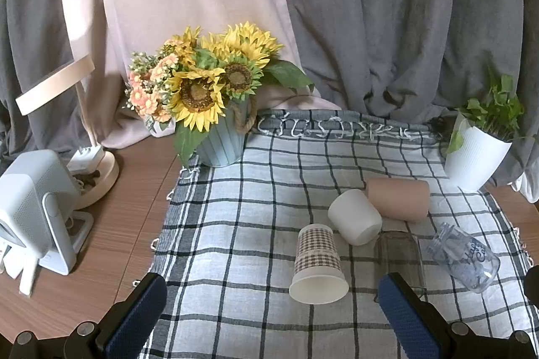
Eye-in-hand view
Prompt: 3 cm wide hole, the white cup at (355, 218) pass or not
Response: no

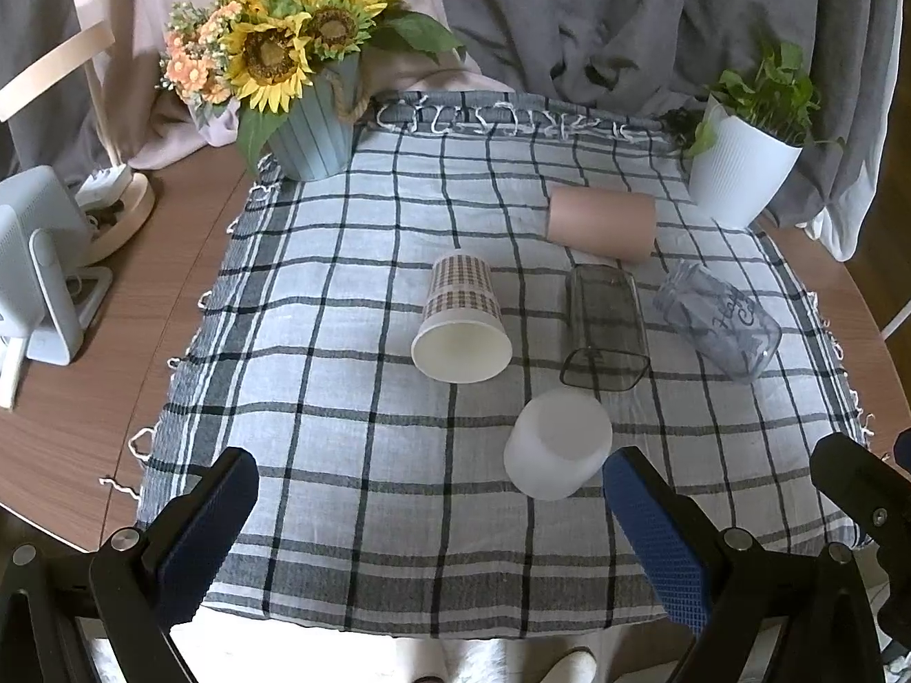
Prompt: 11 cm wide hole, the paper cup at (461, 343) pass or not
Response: yes

